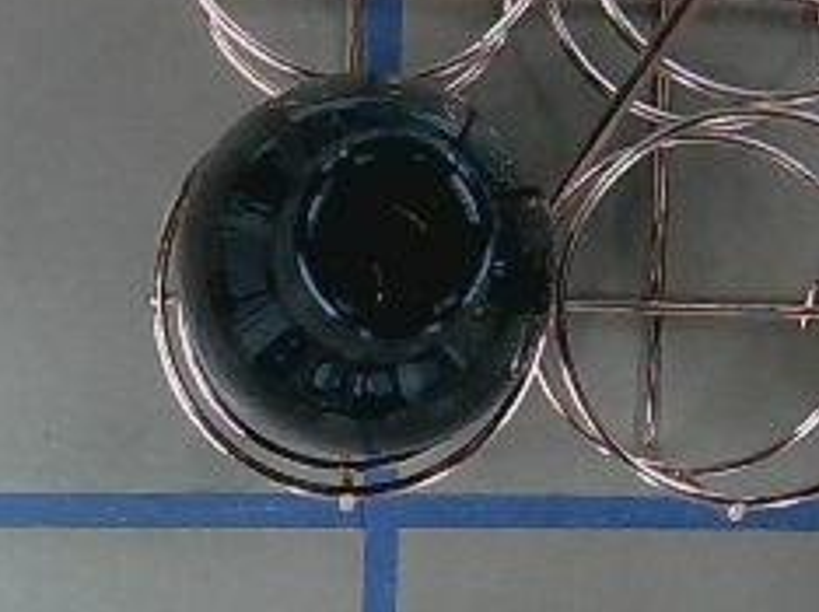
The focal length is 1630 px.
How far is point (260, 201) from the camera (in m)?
0.29
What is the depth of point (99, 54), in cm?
45.3
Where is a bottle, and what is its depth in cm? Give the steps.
Pixel: (295, 211)
Edges: (364, 82), (364, 463)
Span in pixels = 463 - 82 = 381 px
Physical span ~ 7.1 cm
Depth = focal length * physical span / span in pixels = 1630 * 7.1 / 381 = 30.4 cm
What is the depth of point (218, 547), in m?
0.47
